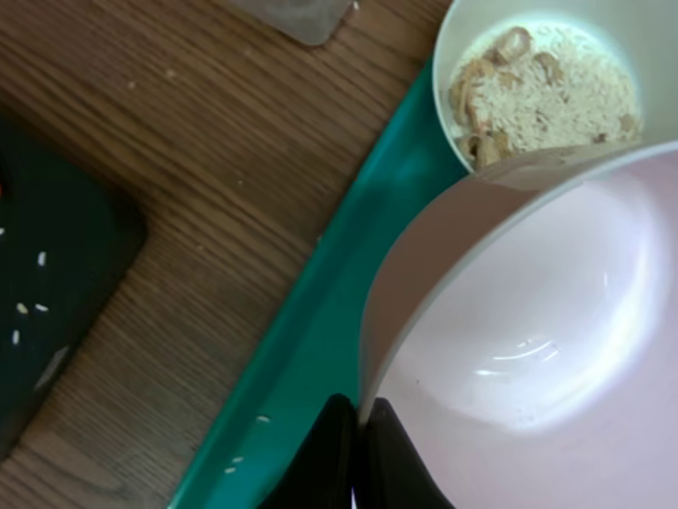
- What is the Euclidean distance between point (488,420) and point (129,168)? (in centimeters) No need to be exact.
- 21 centimeters.
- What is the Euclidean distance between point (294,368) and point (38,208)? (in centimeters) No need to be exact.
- 16 centimeters.
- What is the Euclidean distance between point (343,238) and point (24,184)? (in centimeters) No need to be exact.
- 17 centimeters.
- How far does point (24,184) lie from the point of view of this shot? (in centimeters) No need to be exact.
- 25 centimeters.
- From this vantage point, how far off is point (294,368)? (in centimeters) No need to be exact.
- 24 centimeters.
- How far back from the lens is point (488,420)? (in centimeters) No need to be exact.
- 14 centimeters.
